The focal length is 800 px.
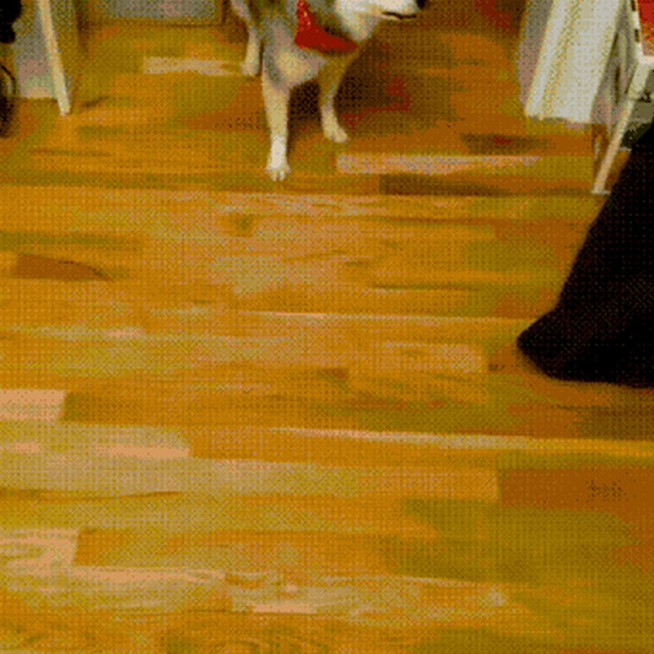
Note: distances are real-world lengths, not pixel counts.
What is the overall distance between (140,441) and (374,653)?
1.83 feet

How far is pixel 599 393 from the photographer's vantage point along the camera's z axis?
5.31 ft

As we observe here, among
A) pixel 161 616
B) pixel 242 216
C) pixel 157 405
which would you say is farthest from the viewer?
pixel 242 216

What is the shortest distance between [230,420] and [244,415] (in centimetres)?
3

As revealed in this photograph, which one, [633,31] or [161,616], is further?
[633,31]

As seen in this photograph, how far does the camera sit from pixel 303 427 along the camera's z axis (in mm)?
1516

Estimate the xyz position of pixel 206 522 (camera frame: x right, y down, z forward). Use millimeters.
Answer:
(-210, 341, 1384)

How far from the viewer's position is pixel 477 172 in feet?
6.62

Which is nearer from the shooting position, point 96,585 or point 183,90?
point 96,585

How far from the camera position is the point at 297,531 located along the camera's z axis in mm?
1386

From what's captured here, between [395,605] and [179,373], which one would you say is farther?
[179,373]

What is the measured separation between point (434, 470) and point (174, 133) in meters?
1.13

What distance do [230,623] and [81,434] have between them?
45 centimetres

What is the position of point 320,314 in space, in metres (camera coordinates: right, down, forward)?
(-0.01, -0.03, 1.69)

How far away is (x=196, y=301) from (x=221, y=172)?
43 cm

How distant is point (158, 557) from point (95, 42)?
5.15 ft

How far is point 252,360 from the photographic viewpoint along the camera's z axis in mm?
1607

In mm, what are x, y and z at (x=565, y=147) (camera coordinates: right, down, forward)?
(614, -464, 2091)

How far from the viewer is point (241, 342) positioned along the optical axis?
5.35 ft

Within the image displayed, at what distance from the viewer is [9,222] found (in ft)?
5.93

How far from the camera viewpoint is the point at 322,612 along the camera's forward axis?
130cm

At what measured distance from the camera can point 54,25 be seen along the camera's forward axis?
1919 mm

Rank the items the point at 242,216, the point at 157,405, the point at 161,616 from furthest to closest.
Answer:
the point at 242,216 → the point at 157,405 → the point at 161,616
